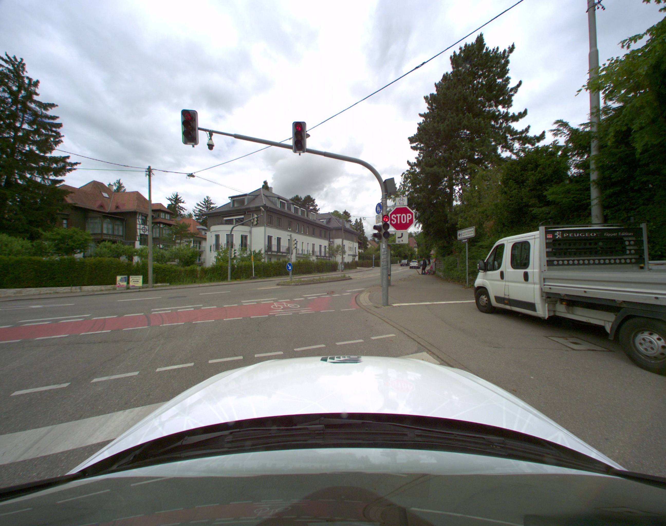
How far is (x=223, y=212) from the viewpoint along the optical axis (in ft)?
126

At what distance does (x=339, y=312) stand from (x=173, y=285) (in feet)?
66.8

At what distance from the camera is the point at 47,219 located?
29274mm

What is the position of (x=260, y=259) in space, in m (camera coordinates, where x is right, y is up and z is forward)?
(-10.09, 0.32, 32.76)

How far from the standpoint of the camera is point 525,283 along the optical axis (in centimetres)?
564

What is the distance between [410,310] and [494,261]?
273cm

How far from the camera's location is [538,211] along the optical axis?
26.9 ft

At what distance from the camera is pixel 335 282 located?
62.5ft

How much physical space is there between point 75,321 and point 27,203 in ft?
108

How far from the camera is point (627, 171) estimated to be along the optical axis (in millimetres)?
6210

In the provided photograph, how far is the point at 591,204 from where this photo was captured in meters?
6.93

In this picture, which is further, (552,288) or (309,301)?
(309,301)

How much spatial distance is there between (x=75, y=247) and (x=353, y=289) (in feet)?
99.5

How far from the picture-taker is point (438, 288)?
13298 mm

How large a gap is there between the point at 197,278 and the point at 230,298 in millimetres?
15336

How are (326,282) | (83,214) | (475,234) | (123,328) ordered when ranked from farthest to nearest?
(83,214), (326,282), (475,234), (123,328)

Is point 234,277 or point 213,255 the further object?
point 213,255

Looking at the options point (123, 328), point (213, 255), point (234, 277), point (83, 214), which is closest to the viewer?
point (123, 328)

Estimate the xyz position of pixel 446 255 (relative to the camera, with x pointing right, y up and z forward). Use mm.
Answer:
(8218, 452, 18718)

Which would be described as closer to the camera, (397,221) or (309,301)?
(397,221)

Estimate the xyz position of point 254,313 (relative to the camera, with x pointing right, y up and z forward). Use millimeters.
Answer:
(-2504, -1551, 7487)

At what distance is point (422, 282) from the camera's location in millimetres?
16840

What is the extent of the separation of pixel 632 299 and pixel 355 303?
706cm
